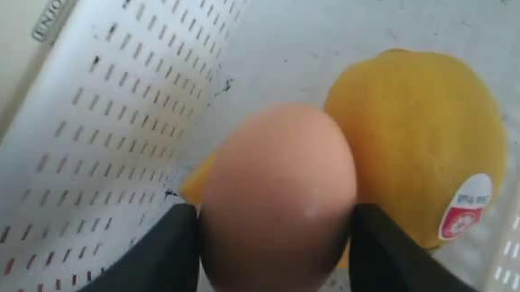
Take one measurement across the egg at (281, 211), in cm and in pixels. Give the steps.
True size ~ 3.8 cm
Opposite edges: (200, 211), (351, 211)
Apparent size = 351 - 200 = 151 px
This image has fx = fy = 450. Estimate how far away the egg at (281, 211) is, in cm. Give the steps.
Distance = focal length * true size / apparent size = 450 * 3.8 / 151 = 11.3 cm
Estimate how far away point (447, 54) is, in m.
0.183
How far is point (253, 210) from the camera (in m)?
0.104
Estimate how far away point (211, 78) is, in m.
0.196
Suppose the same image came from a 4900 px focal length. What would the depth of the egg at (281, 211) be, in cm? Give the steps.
Distance = focal length * true size / apparent size = 4900 * 3.8 / 151 = 123.3 cm
